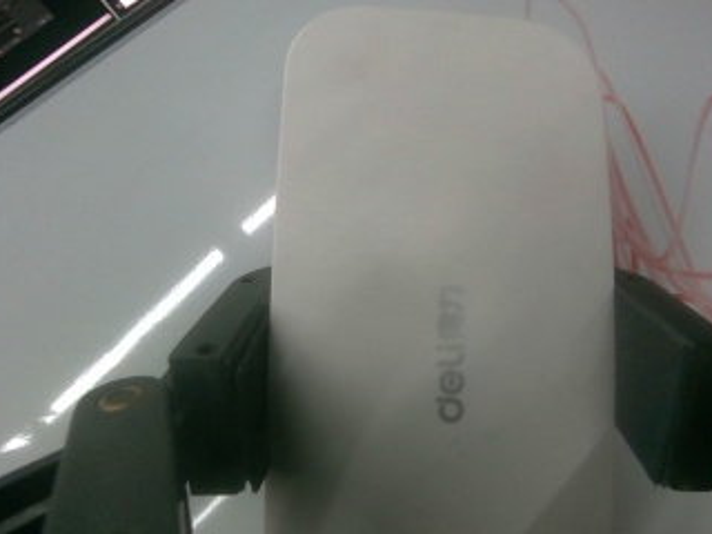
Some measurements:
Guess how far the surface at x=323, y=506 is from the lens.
3.2 inches.
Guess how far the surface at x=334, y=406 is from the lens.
3.2 inches.
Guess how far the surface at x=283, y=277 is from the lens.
3.3 inches.
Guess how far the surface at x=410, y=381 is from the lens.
3.2 inches.
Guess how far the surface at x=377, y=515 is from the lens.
3.2 inches.
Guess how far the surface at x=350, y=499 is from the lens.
3.2 inches.
